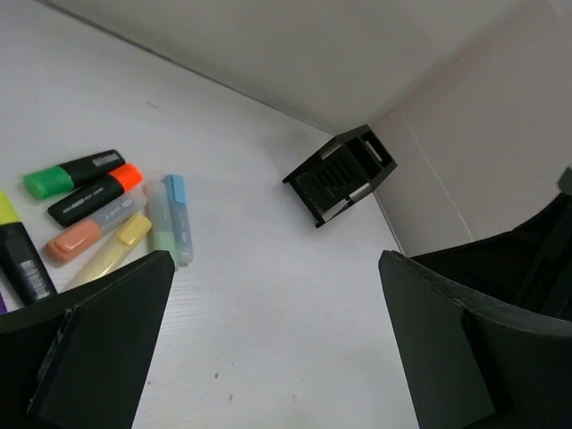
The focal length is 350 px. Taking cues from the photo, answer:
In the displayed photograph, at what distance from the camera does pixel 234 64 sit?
0.650m

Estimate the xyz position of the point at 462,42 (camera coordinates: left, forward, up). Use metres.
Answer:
(-0.396, 0.788, 0.403)

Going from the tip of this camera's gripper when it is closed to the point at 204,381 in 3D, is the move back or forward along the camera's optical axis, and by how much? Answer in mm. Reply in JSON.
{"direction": "forward", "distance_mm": 195}

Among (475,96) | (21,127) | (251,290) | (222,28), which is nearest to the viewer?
(21,127)

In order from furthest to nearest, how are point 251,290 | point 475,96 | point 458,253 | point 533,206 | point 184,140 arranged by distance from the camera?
1. point 475,96
2. point 533,206
3. point 184,140
4. point 251,290
5. point 458,253

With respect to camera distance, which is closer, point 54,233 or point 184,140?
point 54,233

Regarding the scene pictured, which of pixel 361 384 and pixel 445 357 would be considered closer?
pixel 445 357

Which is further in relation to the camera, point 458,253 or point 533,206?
point 533,206

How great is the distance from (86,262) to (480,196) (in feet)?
2.567

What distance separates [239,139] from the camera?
60.1 centimetres

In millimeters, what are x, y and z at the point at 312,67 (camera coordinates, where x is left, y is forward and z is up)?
(-49, 717, 313)

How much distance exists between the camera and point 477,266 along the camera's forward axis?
0.810 feet

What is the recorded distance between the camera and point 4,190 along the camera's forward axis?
306mm

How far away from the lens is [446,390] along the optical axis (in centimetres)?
8.9

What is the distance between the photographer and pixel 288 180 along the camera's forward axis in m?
0.632

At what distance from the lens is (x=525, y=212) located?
2.379ft

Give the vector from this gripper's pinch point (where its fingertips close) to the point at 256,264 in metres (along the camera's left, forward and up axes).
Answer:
(0.038, 0.326, -0.045)

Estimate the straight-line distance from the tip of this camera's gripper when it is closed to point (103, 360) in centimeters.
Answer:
7.4

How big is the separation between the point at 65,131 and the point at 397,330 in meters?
0.400

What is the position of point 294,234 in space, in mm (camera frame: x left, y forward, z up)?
(-10, 571, -24)

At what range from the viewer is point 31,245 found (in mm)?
288

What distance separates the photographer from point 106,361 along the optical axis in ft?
0.321

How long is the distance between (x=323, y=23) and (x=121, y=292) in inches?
25.89

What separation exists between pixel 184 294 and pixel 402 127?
765 millimetres

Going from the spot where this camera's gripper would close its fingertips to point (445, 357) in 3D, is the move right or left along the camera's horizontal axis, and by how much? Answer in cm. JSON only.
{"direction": "right", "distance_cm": 4.6}

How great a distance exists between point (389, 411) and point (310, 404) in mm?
164

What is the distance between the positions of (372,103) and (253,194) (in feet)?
1.640
